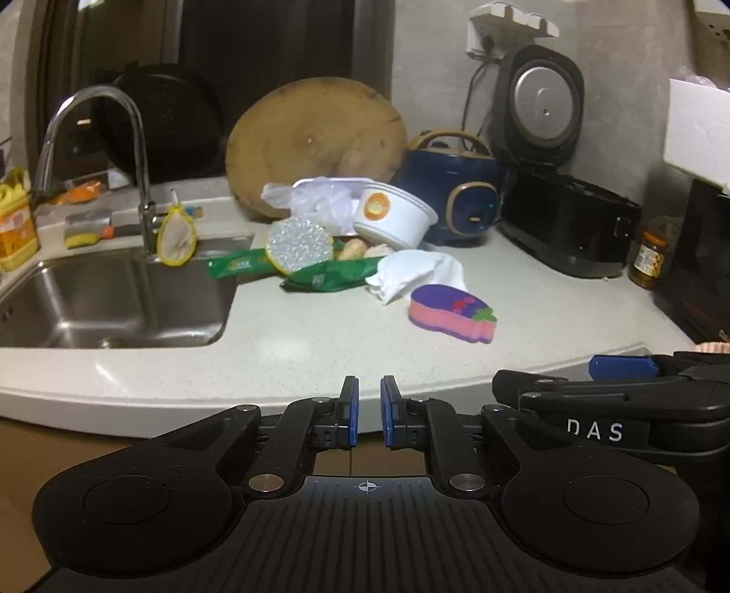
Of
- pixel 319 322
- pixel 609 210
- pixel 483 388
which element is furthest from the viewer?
pixel 609 210

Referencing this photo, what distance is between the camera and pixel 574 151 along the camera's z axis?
2.545 feet

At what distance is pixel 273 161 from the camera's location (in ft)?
2.24

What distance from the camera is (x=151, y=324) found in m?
0.69

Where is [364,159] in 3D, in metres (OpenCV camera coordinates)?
(-0.003, -0.304, 0.695)

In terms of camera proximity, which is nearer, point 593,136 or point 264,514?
point 264,514

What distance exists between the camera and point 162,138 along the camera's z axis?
63.5 centimetres

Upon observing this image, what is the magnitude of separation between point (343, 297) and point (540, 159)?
65.0 centimetres

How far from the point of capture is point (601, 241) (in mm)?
527

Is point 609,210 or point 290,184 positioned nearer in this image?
point 609,210

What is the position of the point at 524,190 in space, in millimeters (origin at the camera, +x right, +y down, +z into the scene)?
(339, -235, 651)

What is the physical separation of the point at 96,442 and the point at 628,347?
2.381 ft

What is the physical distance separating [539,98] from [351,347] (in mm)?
749

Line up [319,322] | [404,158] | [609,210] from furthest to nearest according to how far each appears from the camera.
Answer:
[404,158]
[609,210]
[319,322]

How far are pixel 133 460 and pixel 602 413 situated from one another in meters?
0.14

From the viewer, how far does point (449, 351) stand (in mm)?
380

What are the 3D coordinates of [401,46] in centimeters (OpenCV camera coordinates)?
(8.4, -59.5, 63.5)

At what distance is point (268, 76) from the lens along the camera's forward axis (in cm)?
69.6

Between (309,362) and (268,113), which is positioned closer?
(309,362)

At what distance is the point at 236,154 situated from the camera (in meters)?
0.67

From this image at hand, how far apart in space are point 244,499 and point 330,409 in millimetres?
50

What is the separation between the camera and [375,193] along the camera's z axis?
533mm

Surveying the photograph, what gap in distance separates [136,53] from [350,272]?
85.9cm
